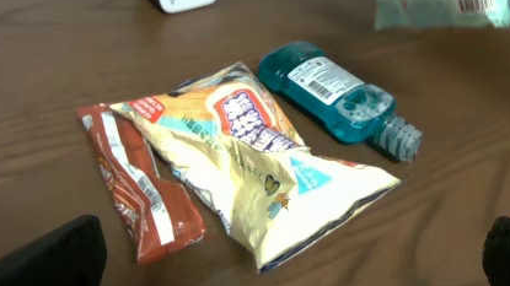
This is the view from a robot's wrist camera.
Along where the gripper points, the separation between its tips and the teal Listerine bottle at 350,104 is 0.256 m.
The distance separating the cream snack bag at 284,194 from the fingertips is 0.152 m.
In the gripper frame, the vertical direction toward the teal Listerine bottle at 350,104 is down.
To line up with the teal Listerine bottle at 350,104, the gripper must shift right.
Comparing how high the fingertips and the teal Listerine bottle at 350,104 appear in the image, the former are lower.
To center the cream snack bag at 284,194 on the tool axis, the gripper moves 0.004 m left and 0.089 m down.
